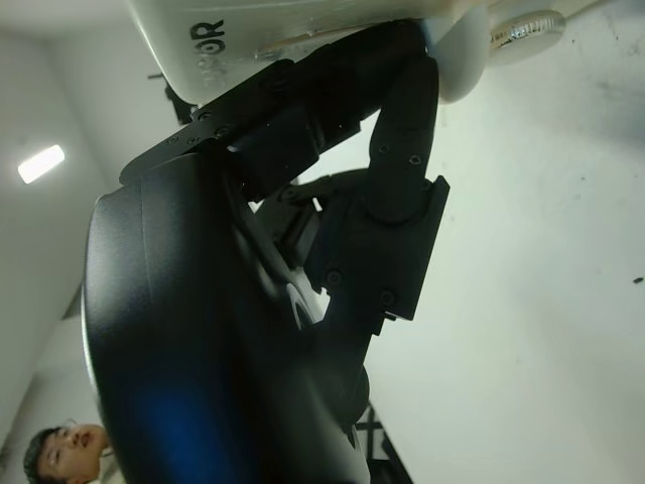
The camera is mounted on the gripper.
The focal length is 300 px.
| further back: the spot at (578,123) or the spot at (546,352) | The spot at (546,352) |
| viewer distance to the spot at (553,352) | 5.8 in |
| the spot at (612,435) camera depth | 5.2 in |
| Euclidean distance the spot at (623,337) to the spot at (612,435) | 2.2 in |
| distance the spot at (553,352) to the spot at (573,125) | 4.3 in |
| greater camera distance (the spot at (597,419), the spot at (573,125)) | The spot at (597,419) |
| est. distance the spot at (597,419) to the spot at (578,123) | 5.4 in |
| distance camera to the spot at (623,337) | 4.7 in |
